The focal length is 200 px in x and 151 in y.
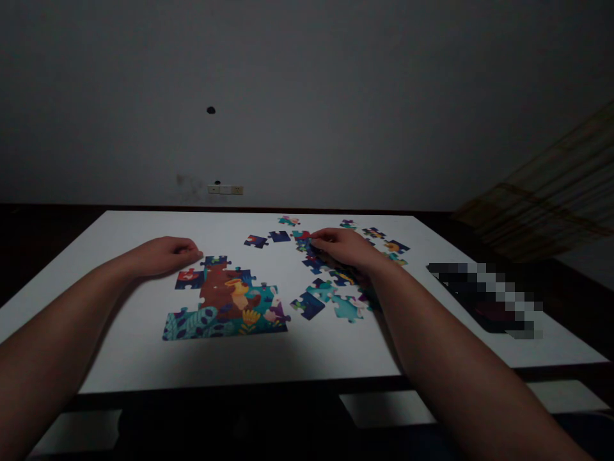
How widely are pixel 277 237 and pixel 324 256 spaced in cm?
12.0

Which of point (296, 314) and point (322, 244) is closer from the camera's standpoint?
point (296, 314)

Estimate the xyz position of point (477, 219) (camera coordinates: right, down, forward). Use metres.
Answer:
(1.347, -0.119, 2.066)

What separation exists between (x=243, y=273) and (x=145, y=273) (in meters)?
0.169

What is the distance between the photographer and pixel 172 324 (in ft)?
0.829

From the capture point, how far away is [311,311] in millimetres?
340

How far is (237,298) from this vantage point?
1.040ft

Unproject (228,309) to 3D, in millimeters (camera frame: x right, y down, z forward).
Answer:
(-124, 168, 297)

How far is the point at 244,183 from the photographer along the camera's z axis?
1.305m

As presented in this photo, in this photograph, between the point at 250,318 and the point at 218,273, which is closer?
the point at 250,318

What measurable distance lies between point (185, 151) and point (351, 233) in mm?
1179

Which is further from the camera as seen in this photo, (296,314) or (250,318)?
(296,314)

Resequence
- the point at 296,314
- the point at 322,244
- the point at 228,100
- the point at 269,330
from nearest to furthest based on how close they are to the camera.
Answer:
the point at 269,330 → the point at 296,314 → the point at 322,244 → the point at 228,100

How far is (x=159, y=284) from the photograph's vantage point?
0.967 ft

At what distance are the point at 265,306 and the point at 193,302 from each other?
0.119 metres

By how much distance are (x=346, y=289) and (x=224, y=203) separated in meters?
1.347

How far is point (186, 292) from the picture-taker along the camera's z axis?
0.299m

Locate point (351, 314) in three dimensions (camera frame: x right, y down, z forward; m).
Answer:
(0.067, 0.181, 0.358)

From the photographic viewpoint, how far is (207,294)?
12.12 inches

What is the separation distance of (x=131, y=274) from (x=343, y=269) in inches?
15.23

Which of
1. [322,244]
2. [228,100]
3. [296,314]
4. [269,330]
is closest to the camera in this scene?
[269,330]

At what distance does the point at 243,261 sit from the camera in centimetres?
38.6

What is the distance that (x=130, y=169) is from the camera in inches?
36.86
